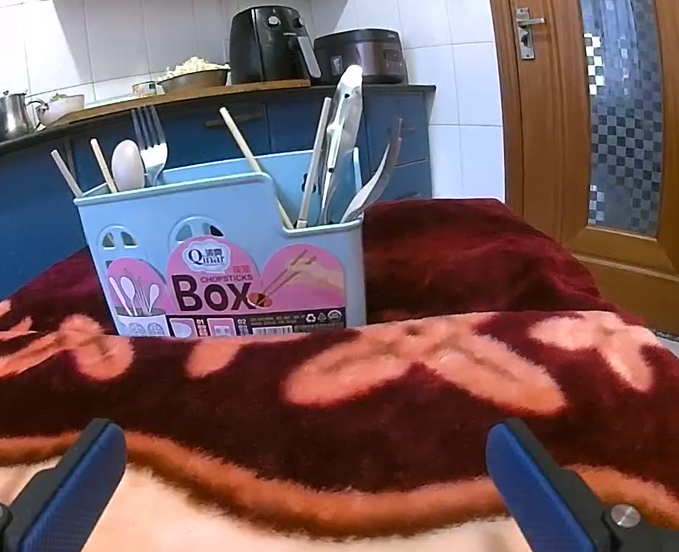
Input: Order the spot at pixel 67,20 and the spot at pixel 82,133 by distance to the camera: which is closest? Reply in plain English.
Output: Out of the spot at pixel 67,20 and the spot at pixel 82,133, closest to the camera is the spot at pixel 82,133.
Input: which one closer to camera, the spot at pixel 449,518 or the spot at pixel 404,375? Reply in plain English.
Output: In the depth comparison of the spot at pixel 449,518 and the spot at pixel 404,375, the closer one is the spot at pixel 449,518.
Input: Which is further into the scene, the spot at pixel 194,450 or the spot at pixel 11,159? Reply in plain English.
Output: Of the spot at pixel 194,450 and the spot at pixel 11,159, the one with the larger depth is the spot at pixel 11,159.
